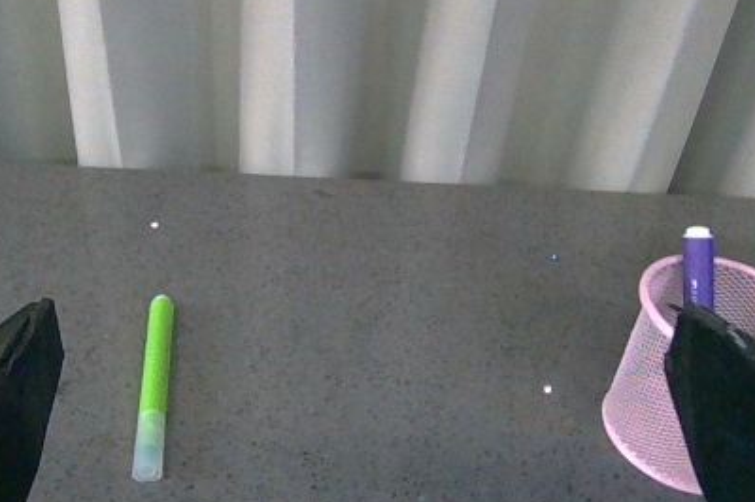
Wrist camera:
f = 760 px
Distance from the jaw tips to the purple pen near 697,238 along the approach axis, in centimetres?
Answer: ~25.4 cm.
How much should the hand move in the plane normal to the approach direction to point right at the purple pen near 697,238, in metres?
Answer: Right 0.212 m; down 0.161 m.
